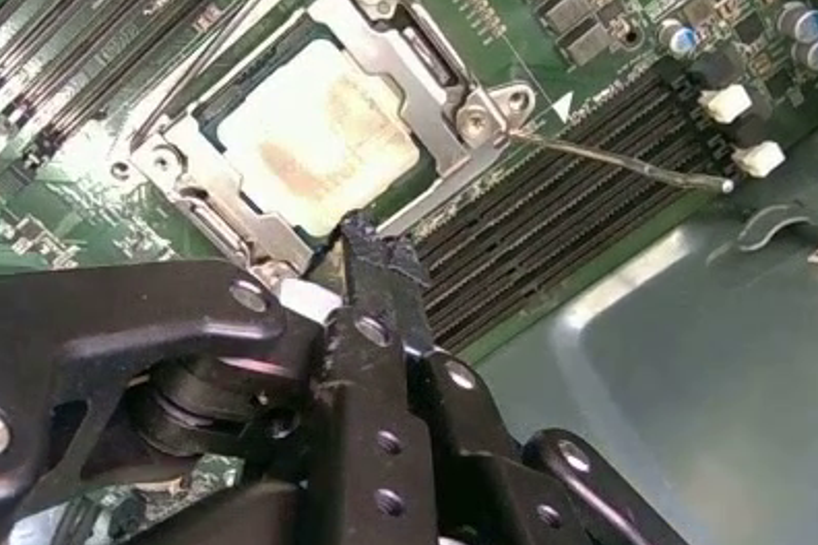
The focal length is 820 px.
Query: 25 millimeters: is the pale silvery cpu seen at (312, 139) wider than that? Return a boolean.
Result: true
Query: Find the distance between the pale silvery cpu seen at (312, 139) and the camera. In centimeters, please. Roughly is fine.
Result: Estimated at 21 centimeters.
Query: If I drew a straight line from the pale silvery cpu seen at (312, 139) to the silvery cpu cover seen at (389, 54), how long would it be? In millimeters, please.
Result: Around 29 millimeters, point to point.
